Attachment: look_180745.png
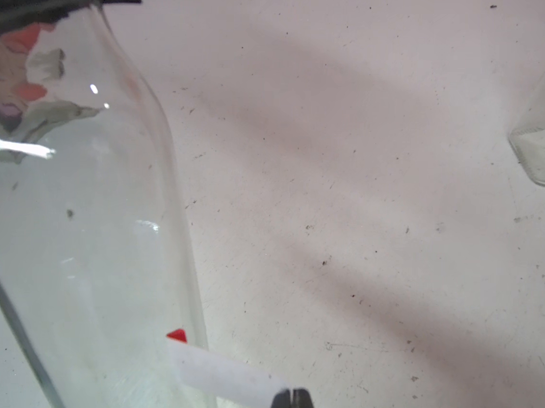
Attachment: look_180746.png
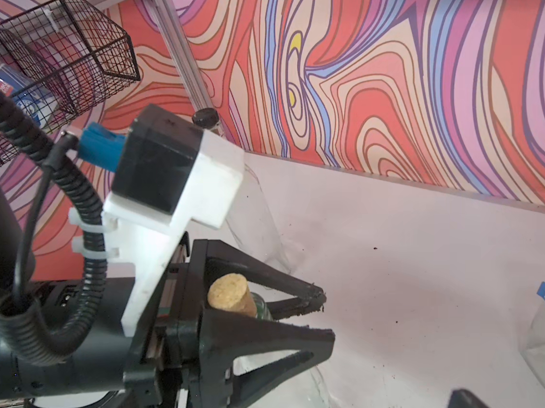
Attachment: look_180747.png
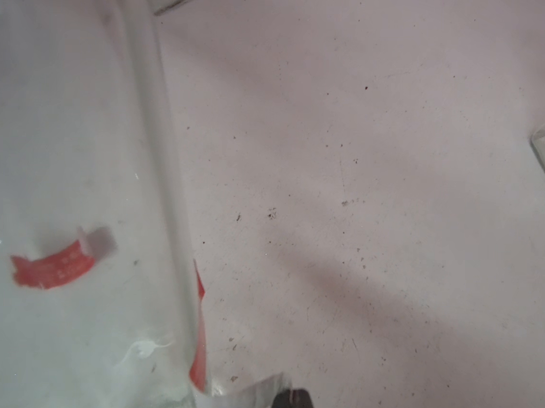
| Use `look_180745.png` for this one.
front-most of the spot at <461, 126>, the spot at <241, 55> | the spot at <461, 126> |
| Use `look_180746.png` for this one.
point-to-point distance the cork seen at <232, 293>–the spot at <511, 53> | 483 mm |
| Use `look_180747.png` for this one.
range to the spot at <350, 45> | 296 mm |
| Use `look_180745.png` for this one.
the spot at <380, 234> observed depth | 240 mm |
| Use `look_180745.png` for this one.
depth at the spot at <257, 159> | 302 mm |
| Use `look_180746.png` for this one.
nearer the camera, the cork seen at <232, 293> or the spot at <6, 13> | the cork seen at <232, 293> |
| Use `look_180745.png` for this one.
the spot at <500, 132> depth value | 257 mm |
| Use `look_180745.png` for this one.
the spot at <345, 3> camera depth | 383 mm |
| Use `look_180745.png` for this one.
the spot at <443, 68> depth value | 304 mm |
